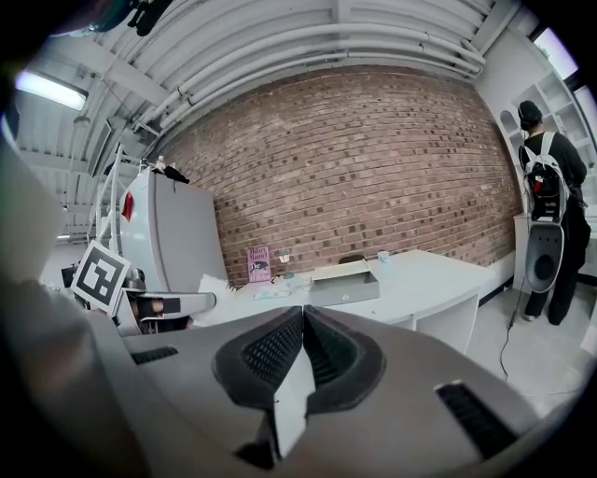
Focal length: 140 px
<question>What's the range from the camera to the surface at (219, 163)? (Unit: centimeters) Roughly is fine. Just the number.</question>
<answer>107</answer>
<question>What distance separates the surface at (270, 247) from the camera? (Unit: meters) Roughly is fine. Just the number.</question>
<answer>1.01</answer>
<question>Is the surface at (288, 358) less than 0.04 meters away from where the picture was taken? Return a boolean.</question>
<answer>false</answer>
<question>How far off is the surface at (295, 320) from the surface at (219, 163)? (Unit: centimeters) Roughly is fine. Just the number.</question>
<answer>140</answer>
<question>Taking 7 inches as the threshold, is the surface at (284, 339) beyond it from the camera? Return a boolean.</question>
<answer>false</answer>
